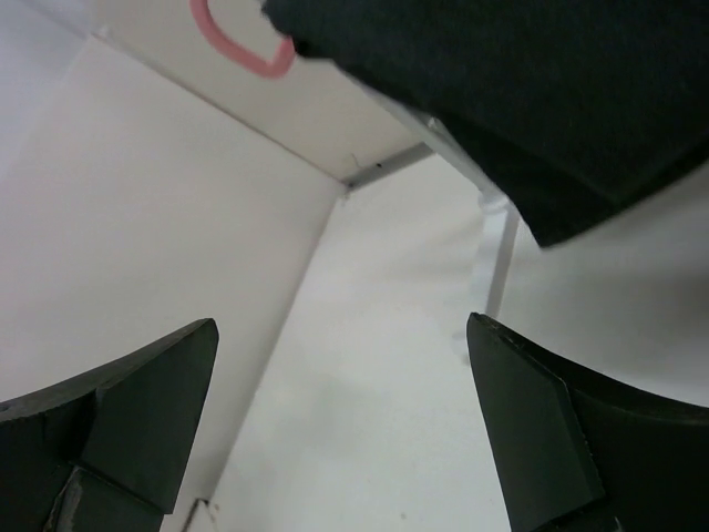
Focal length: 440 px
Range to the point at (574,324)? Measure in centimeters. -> The camera is 36.0 centimeters from the point at (574,324).
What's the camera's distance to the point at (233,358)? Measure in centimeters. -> 89.7 centimeters, roughly.
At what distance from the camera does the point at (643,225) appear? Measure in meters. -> The camera is 0.349 meters from the point at (643,225).
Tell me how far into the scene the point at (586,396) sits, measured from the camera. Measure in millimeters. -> About 79 millimeters.
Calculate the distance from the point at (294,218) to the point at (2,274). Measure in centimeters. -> ~53.0 centimeters
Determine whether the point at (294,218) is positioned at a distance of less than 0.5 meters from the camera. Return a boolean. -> false
